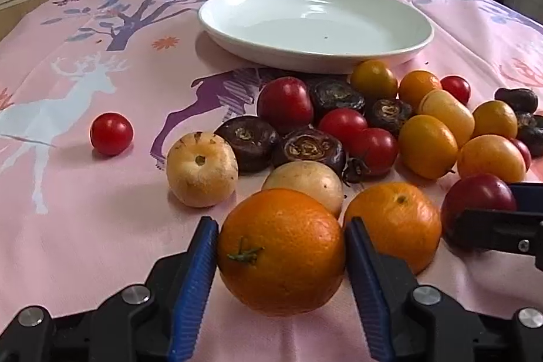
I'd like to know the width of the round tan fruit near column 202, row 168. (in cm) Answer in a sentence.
In reality, the round tan fruit near column 202, row 168 is 3.8 centimetres wide.

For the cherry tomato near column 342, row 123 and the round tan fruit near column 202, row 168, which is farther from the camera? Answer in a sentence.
Measured from the camera, the farther of the cherry tomato near column 342, row 123 and the round tan fruit near column 202, row 168 is the cherry tomato.

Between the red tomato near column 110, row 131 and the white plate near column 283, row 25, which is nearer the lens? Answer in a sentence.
Between the white plate near column 283, row 25 and the red tomato near column 110, row 131, the one closer to the camera is the red tomato.

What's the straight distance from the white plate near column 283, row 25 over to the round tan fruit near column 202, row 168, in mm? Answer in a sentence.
The real-world distance between the white plate near column 283, row 25 and the round tan fruit near column 202, row 168 is approximately 274 millimetres.

